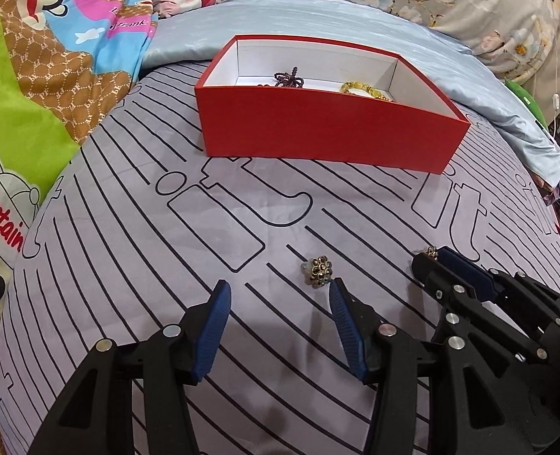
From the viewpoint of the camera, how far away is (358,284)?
0.143 metres

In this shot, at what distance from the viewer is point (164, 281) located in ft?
0.446

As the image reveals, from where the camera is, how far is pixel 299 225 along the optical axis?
0.533 feet

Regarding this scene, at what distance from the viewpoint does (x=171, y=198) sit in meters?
0.168

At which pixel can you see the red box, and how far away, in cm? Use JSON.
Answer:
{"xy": [326, 138], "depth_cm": 17.6}

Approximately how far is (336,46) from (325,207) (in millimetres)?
237

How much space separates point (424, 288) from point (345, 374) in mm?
79

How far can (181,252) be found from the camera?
14.6cm

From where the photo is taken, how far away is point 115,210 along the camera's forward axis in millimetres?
159

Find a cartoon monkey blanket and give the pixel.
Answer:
(22, 102)

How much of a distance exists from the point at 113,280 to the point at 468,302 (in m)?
0.207

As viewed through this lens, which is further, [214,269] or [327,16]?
[327,16]

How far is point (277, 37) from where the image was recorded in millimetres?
240

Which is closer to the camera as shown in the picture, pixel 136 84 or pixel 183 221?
pixel 183 221

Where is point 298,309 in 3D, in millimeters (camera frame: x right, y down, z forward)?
(10, 47, 133)

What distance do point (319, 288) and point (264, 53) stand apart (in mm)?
291

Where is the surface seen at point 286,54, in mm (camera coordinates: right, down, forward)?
(9, -226, 259)

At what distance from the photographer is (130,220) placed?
0.509 feet

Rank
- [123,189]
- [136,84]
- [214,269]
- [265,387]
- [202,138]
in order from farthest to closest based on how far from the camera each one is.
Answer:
[136,84] > [202,138] > [123,189] > [214,269] > [265,387]
